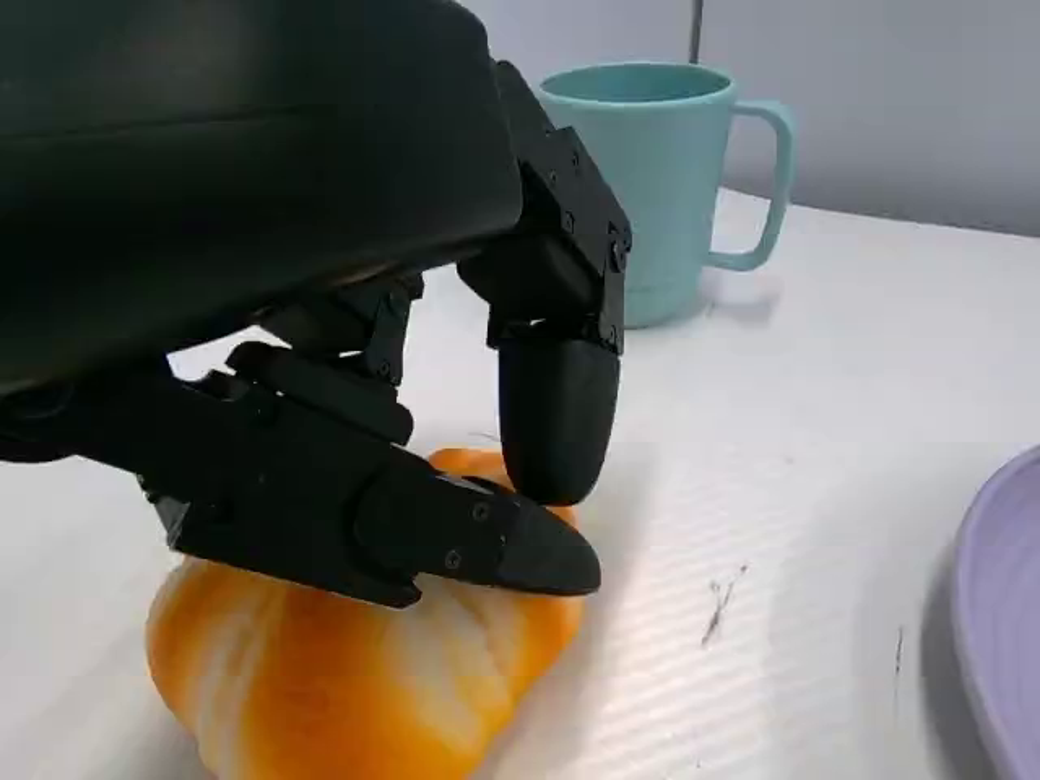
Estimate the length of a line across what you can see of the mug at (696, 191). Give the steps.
Physical span: about 9.8 cm
Edge pixels: (647, 62), (726, 269)
Span in the image = sqrt((726 - 647)^2 + (269 - 62)^2) = 222 px
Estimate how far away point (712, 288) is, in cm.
32.3
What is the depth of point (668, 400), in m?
0.250
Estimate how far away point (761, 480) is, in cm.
21.3
